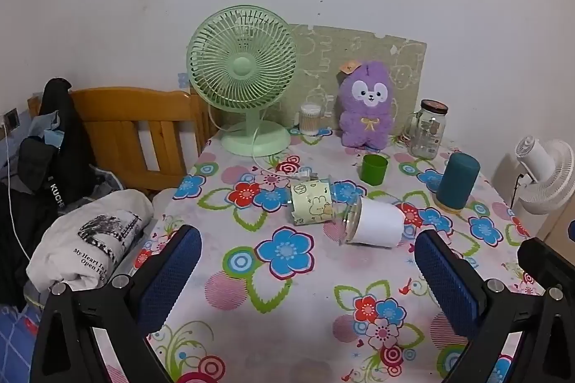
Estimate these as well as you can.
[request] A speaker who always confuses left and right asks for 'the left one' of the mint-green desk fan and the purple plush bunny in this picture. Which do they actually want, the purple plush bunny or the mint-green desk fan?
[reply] the purple plush bunny
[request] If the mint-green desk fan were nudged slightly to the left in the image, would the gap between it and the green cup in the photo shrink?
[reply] no
